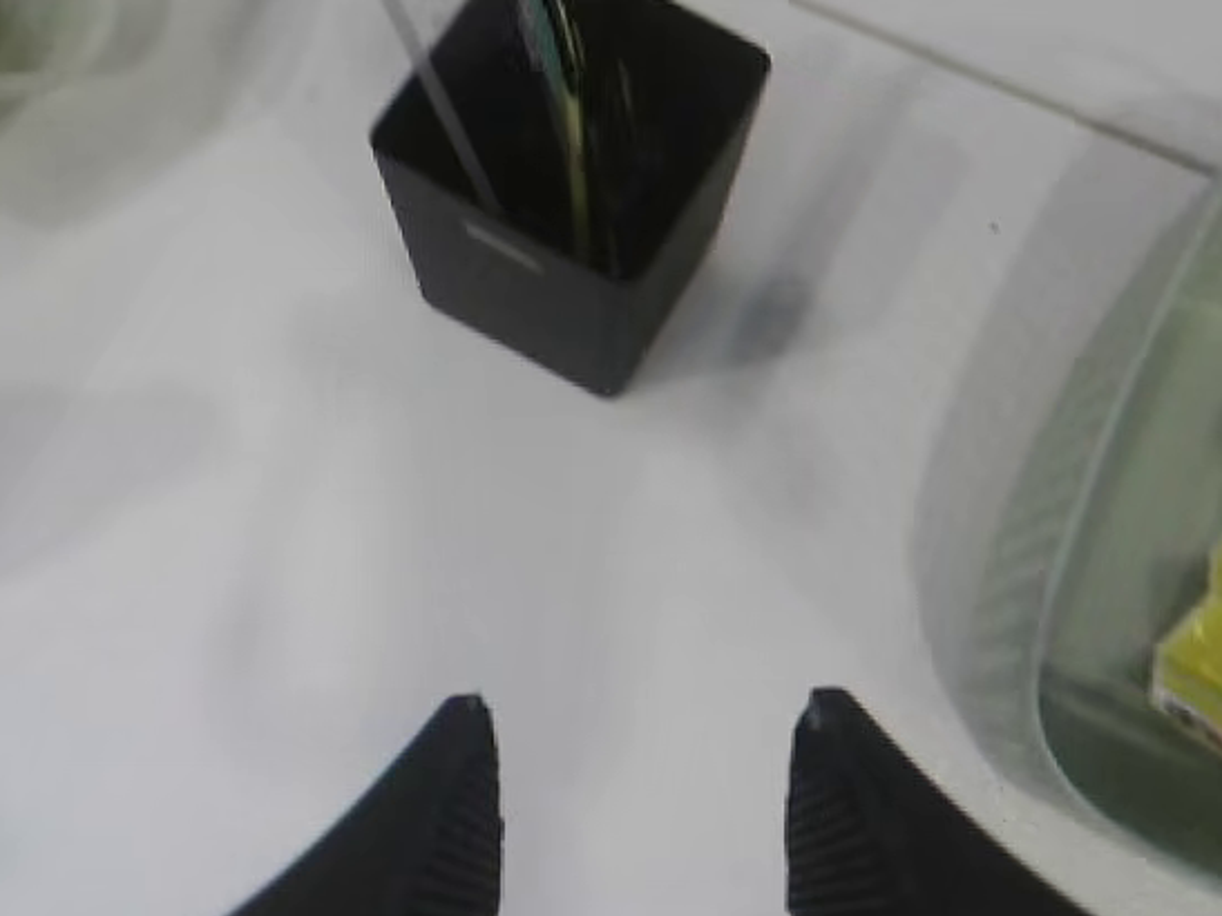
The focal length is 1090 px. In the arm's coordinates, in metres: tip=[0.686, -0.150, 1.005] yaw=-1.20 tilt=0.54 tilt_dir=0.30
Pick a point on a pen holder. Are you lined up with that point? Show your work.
Pen holder: at (508, 273)
Where the gripper would land: (596, 658)
Gap right in the picture ≈ -0.025 m
Gap up in the picture ≈ 0.102 m
Picture right, in the arm's axes = (cos(yaw), sin(yaw)) = (cos(-1.20), sin(-1.20)) = (0.362, -0.932)
Picture up, in the arm's axes = (-sin(yaw), cos(yaw)) = (0.932, 0.362)
Move = gap right × picture right + gap up × picture up = -0.025 × (0.362, -0.932) + 0.102 × (0.932, 0.362) = (0.086, 0.060) m
Target = tip + move = (0.686, -0.150) + (0.086, 0.060) = (0.772, -0.090) m
Length of the move = √(0.086² + 0.060²) = 0.105 m
Lined up (within 0.02 m)? 0.105 ≥ 0.02, so no
